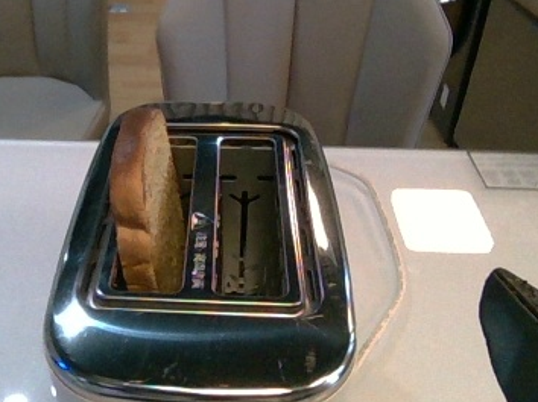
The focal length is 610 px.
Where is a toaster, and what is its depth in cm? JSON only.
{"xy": [199, 398], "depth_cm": 25.5}
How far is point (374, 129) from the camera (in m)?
1.11
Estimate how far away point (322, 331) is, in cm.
27.7
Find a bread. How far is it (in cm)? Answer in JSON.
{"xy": [145, 196], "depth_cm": 32.6}
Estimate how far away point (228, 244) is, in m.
0.44
